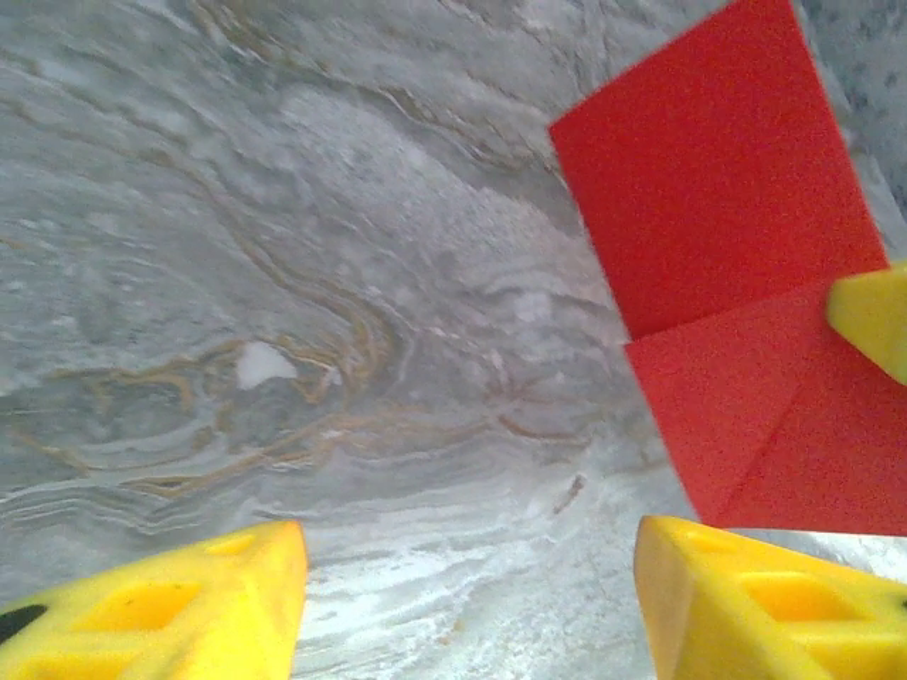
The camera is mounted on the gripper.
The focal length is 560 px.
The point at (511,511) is 0.0 centimeters above the work surface.
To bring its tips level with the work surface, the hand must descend 12.9 centimeters.
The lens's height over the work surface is 21.7 centimeters.
